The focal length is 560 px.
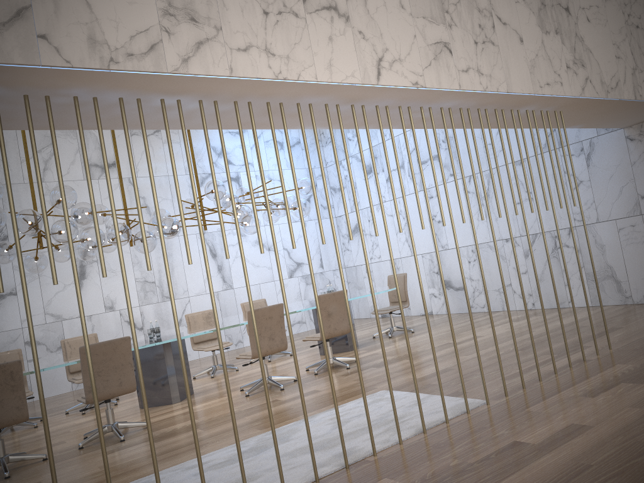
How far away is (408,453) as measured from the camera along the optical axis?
3.69m

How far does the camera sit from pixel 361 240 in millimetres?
3970

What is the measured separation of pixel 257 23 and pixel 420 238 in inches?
331

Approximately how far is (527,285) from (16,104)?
8.34 metres

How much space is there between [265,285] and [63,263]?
410 cm

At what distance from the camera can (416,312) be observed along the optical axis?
1172cm

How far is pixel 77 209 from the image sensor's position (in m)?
6.59

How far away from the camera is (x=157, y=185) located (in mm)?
11182

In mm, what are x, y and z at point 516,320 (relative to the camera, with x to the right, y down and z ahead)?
(2990, 1213, 8569)

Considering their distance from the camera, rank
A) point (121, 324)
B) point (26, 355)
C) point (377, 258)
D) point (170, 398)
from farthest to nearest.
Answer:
point (377, 258)
point (121, 324)
point (26, 355)
point (170, 398)

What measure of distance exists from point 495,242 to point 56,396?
26.5 feet

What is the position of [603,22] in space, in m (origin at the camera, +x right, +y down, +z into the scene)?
(2.97, -2.31, 5.90)

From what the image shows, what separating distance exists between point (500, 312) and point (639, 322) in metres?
3.22

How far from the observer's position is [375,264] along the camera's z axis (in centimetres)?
1258

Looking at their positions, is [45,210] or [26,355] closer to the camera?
[45,210]

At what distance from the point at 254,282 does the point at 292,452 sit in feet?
26.6

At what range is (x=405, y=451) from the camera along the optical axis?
3.75 m

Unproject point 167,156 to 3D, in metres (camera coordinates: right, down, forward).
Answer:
(-3.15, -1.73, 11.39)

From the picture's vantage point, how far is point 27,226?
19.4 ft

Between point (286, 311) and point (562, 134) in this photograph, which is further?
point (562, 134)

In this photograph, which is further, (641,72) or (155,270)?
(155,270)

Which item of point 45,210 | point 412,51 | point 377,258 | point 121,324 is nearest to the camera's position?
point 45,210

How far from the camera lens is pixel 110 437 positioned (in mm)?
5739
